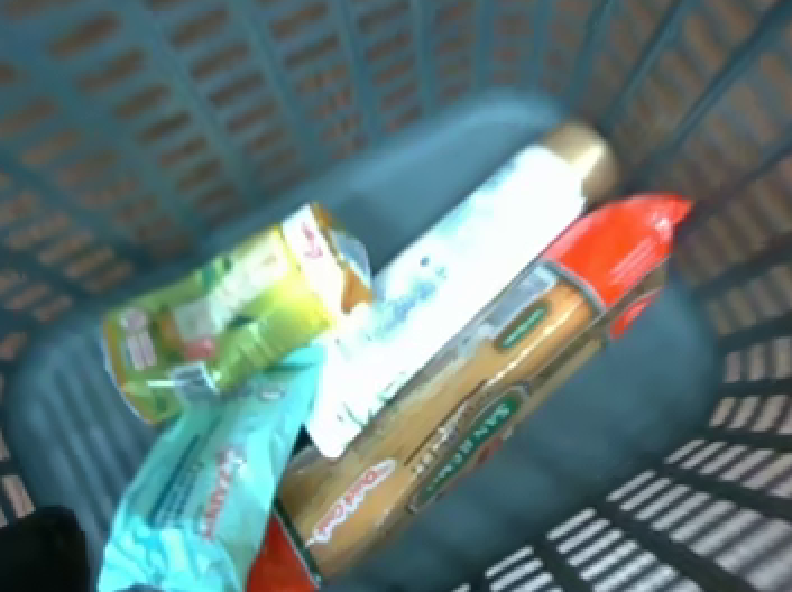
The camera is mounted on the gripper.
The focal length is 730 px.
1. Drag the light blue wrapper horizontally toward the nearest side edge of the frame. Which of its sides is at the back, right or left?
right
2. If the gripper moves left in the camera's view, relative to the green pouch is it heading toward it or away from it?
toward it
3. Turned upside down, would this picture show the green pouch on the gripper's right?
yes
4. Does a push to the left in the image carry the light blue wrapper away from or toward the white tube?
away from
